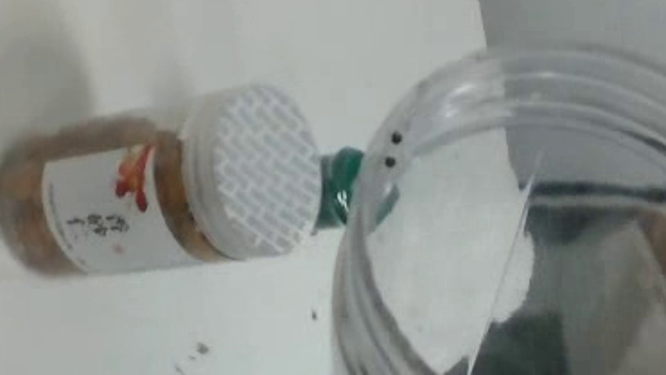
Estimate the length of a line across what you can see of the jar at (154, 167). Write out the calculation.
True span ~ 5.8 cm
Edges: (148, 110), (166, 265)
Span in pixels = sqrt((166 - 148)**2 + (265 - 110)**2) = 156 px
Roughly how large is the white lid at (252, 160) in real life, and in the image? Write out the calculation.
True span ~ 6.0 cm
Edges: (246, 86), (260, 254)
Span in pixels = sqrt((260 - 246)**2 + (254 - 86)**2) = 169 px
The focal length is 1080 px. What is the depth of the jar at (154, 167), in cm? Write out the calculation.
Distance = focal length * true span / span in pixels = 1080 * 5.8 / 156 = 40.2 cm
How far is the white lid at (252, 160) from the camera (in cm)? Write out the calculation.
Distance = focal length * true span / span in pixels = 1080 * 6.0 / 169 = 38.3 cm
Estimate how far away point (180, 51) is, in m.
0.539
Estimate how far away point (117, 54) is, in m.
0.503
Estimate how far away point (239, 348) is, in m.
0.564
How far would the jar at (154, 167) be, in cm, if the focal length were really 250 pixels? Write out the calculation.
Distance = focal length * true span / span in pixels = 250 * 5.8 / 156 = 9.3 cm
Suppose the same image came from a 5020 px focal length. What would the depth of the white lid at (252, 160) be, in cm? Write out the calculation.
Distance = focal length * true span / span in pixels = 5020 * 6.0 / 169 = 178.2 cm
